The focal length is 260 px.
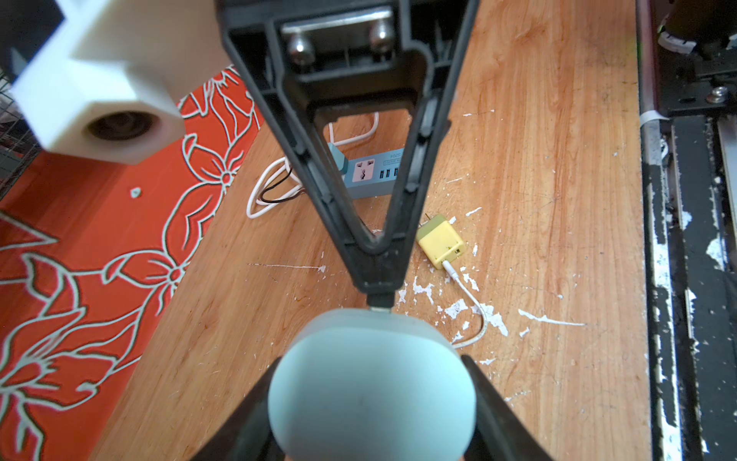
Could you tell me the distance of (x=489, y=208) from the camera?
301 mm

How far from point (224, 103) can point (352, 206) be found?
0.705m

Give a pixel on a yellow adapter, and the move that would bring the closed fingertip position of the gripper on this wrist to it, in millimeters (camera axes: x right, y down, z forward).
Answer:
(441, 242), offset (75, -30, 188)

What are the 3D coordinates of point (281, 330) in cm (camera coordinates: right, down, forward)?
(-13.1, 14.5, 37.0)

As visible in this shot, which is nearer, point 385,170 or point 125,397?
point 385,170

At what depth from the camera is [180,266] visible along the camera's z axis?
1.882ft

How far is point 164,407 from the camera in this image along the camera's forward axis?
41.5 centimetres

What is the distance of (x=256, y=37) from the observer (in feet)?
0.237

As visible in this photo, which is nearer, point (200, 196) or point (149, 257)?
point (149, 257)

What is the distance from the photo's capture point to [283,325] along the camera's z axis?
371 mm

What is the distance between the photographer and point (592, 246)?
0.241m

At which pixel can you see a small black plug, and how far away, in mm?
(378, 300), 86 mm

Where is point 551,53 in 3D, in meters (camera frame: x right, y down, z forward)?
(0.240, -0.213, 0.347)

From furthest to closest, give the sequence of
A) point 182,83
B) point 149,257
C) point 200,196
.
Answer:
point 200,196, point 149,257, point 182,83

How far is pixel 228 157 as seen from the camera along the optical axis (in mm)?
647

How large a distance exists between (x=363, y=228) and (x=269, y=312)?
371 millimetres

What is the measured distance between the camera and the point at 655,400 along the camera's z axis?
0.615ft

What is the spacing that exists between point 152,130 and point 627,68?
0.439 metres

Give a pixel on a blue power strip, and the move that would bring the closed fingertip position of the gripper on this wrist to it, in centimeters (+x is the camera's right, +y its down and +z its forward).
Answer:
(371, 176), offset (-0.1, -11.2, 27.3)

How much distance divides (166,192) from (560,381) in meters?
0.701
